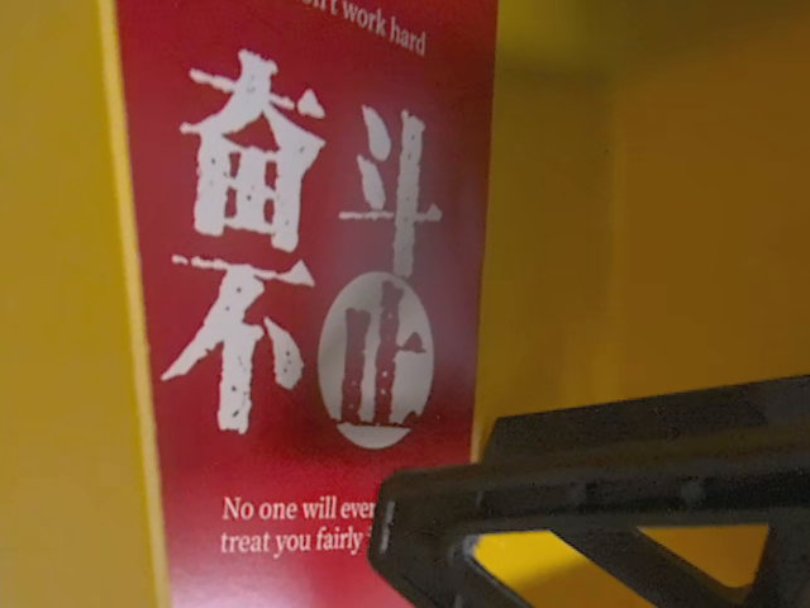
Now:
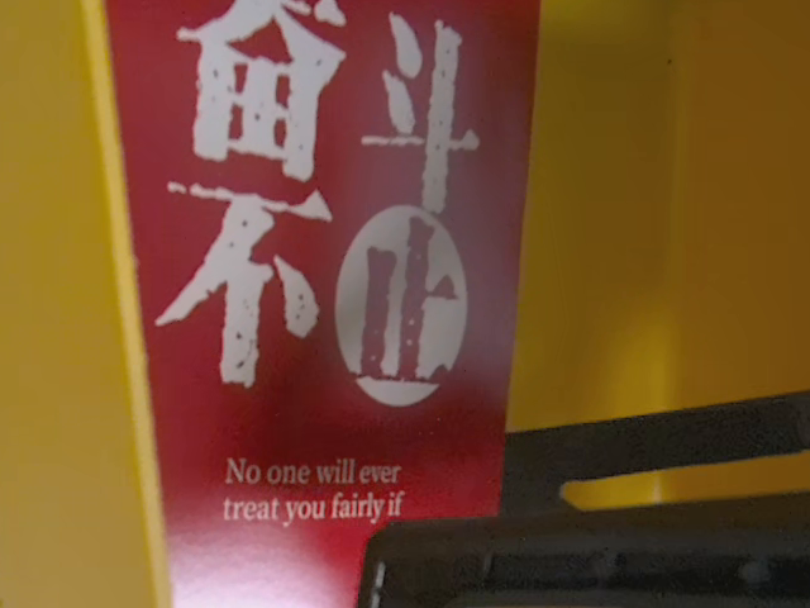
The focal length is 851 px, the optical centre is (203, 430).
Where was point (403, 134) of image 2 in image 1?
[375, 210]
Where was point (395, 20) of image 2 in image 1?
[367, 112]
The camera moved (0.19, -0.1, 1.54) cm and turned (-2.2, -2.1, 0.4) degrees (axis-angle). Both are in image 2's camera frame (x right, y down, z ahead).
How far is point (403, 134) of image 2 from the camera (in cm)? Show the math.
In image 1: (375, 210)
Lens distortion: small, but non-square pixels can throw off triangulation
Depth by eye ~ 14.0 cm
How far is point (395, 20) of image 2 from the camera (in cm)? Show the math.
In image 1: (367, 112)
Lens distortion: small, but non-square pixels can throw off triangulation
Depth by eye ~ 13.6 cm
